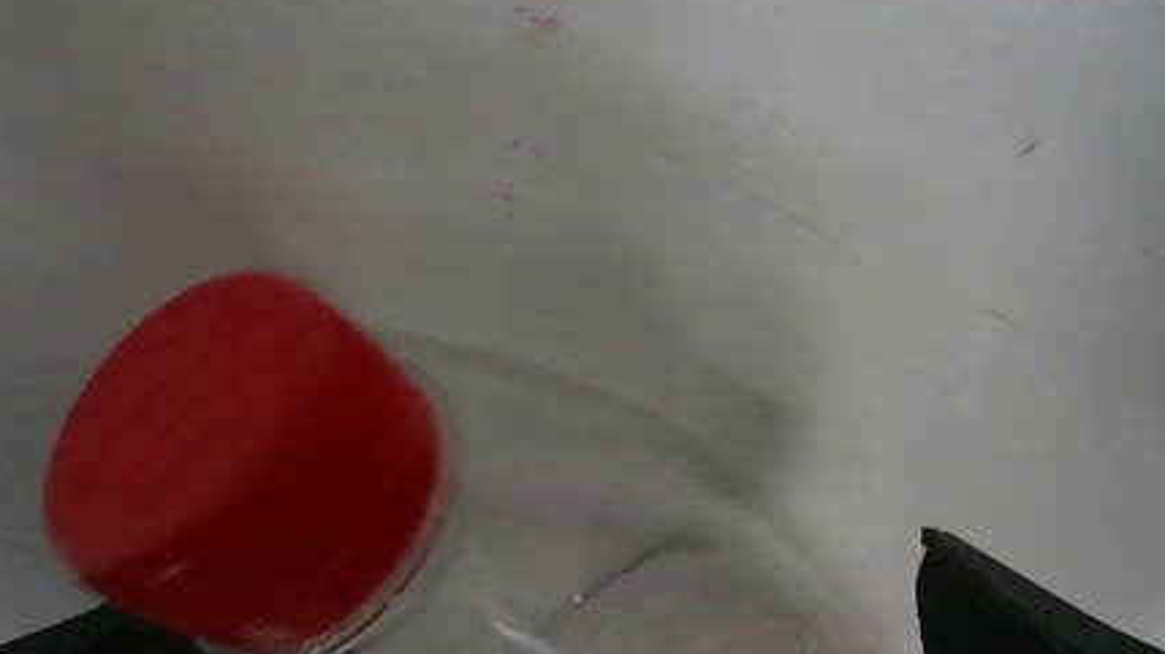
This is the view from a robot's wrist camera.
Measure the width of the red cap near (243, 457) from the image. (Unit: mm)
33 millimeters

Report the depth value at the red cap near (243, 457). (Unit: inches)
3.5 inches

